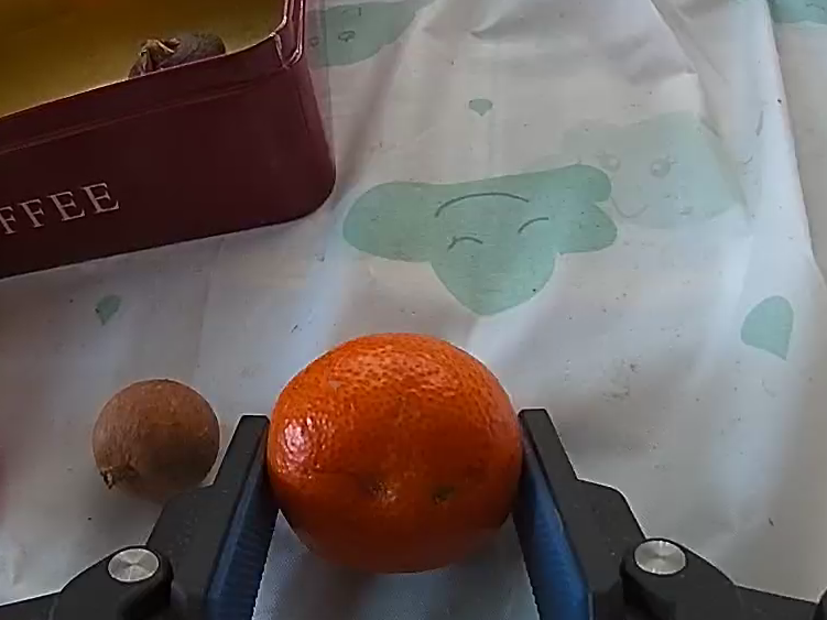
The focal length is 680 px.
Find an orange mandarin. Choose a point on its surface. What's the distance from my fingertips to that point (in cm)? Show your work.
Where the fingertips would meet: pixel (395, 450), depth ≈ 12.9 cm
Orange mandarin: pixel (395, 450), depth ≈ 9.6 cm
Ahead = object depth - fingertip depth = 9.6 - 12.9 = -3.3 cm
Right of the fingertips ≈ 0.0 cm
Down from the fingertips ≈ -0.9 cm
Total distance = √(ahead² + right² + down²) = √((-3.3)² + 0.0² + (-0.9)²) = 3.4 cm
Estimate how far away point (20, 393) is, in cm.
15.1
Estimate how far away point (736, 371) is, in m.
0.11
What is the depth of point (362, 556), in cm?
10.0
